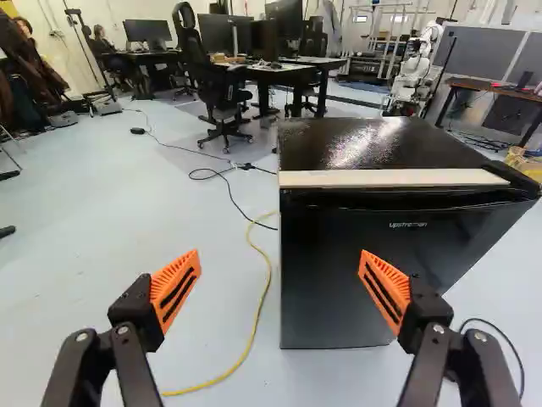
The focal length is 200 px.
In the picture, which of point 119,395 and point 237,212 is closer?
point 119,395

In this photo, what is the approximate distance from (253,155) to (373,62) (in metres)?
5.183

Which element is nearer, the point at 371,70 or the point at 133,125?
the point at 133,125

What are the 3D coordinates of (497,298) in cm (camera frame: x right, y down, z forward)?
(112.6, 45.3, 101.5)

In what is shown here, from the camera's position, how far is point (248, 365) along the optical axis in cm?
78.7

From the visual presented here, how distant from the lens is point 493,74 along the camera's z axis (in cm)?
231.6

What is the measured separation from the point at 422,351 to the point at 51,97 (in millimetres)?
4873

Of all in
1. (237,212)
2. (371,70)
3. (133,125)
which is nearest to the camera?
(237,212)

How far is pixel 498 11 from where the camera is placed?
236.6cm

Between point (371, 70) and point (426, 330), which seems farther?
point (371, 70)

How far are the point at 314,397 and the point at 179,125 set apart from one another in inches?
132.36

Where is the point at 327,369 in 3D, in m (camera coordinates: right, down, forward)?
(0.184, 0.613, 0.781)

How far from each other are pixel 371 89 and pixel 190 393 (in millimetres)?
6358

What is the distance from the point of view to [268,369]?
0.779 meters

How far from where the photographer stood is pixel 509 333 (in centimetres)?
88.6

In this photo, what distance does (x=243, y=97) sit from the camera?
201.9cm

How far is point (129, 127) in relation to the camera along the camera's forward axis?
2.956 meters

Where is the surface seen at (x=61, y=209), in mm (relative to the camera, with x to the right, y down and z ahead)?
(-1704, -20, 1535)

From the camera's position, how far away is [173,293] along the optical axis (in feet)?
0.449

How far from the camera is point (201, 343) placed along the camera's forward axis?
84.5 cm

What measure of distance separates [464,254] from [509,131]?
3280 mm

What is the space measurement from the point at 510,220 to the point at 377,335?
0.594 metres

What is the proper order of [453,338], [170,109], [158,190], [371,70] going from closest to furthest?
[453,338], [158,190], [170,109], [371,70]
